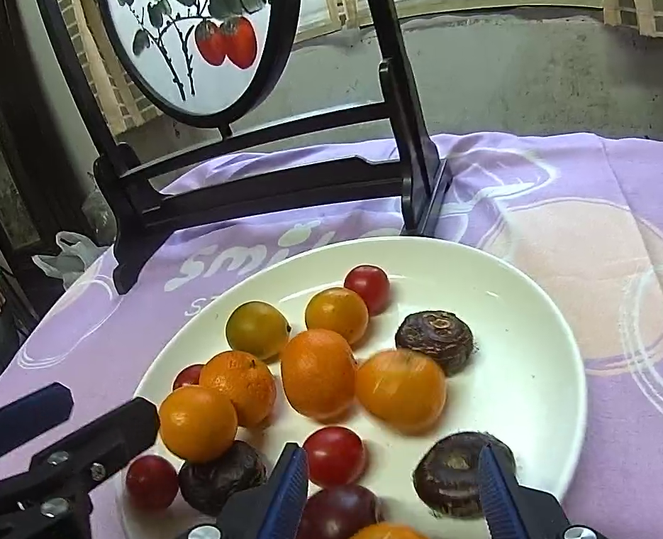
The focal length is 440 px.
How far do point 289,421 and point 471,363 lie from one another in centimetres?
10.7

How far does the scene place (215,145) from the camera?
1.317 ft

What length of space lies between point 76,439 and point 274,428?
13.6cm

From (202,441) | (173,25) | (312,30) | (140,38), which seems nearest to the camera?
(202,441)

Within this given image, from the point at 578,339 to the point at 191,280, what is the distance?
335 mm

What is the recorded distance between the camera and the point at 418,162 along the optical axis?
0.333 metres

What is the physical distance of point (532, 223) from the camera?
0.303 meters

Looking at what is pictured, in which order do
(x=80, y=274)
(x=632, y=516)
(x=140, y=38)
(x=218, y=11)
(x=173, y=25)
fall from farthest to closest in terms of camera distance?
(x=80, y=274) > (x=140, y=38) > (x=173, y=25) > (x=218, y=11) > (x=632, y=516)

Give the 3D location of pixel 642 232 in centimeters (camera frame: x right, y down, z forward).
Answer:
(21.7, -3.5, 25.3)

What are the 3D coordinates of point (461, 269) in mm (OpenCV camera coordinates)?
(80, -1, 264)

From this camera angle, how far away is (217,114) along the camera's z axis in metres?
0.378

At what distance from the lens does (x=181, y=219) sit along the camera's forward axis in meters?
0.480

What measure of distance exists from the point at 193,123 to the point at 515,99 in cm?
72.5

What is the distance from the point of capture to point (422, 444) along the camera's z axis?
0.196 meters

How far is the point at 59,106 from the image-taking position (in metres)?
1.278

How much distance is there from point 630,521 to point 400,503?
0.346ft

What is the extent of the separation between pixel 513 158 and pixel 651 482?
1.085ft

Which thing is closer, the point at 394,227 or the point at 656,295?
the point at 656,295

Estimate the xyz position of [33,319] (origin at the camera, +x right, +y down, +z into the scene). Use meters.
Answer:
(-1.358, 0.153, 1.636)

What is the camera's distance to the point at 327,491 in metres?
0.155

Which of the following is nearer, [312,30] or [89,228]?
[312,30]

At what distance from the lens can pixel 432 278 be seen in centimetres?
27.5

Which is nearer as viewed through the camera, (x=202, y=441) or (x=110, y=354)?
(x=202, y=441)
